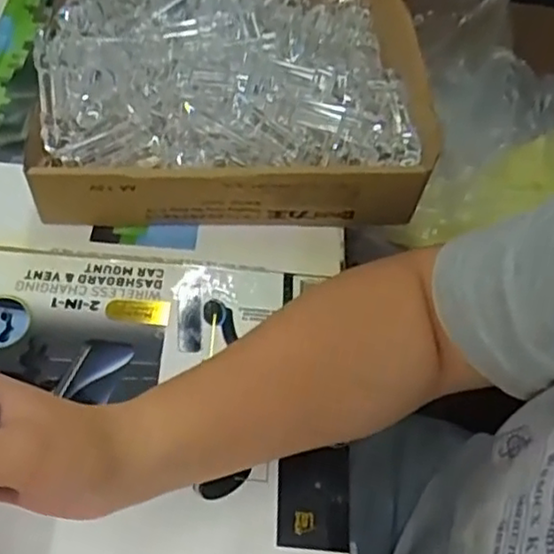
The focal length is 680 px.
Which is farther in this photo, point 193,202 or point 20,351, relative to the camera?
point 193,202

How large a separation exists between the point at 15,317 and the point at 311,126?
9.51 inches

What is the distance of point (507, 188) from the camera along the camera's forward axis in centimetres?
70.8

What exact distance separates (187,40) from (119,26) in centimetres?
8.9

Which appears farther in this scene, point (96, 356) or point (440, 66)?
point (440, 66)

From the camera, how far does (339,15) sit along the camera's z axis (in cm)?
57.6

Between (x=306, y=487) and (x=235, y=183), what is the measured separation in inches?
7.82

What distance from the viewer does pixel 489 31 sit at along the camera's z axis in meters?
0.725

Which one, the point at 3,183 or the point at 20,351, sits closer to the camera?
the point at 20,351

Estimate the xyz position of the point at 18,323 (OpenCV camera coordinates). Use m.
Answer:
(-0.173, 0.031, 0.439)

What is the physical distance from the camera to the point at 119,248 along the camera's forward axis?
1.580 ft

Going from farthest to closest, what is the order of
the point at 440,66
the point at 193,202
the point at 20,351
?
the point at 440,66
the point at 193,202
the point at 20,351

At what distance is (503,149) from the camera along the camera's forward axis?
0.750 metres

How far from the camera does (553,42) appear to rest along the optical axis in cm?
76.0

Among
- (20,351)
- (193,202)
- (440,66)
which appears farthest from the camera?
(440,66)

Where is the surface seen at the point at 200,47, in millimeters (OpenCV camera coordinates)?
(-59, -172, 507)

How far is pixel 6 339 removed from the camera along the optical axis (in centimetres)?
43.1

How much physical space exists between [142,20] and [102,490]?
0.395 metres

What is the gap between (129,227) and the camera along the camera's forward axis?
488mm

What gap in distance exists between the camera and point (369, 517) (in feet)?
1.721

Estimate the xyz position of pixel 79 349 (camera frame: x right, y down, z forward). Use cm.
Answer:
(-12.9, 4.7, 43.3)

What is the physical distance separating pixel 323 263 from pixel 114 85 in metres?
0.198

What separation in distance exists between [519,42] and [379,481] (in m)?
0.489
